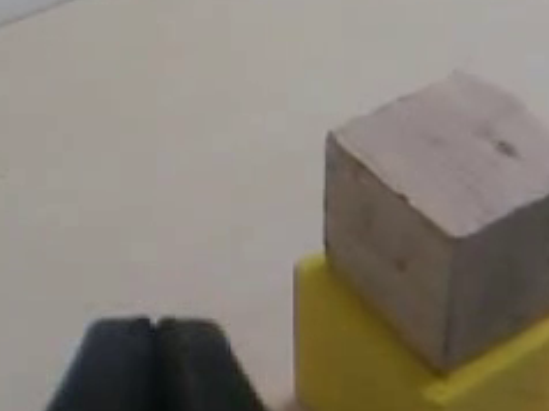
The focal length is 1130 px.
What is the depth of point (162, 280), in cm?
52.8
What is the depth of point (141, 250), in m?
0.544
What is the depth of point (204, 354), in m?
0.106
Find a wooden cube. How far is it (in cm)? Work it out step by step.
Pixel: (462, 208)
Opposite edges: (367, 298), (543, 127)
Size in pixels = sqrt((543 - 367)**2 + (298 - 127)**2) = 245 px
True size ~ 6.5 cm
Distance = focal length * true size / size in pixels = 1130 * 6.5 / 245 = 30.0 cm
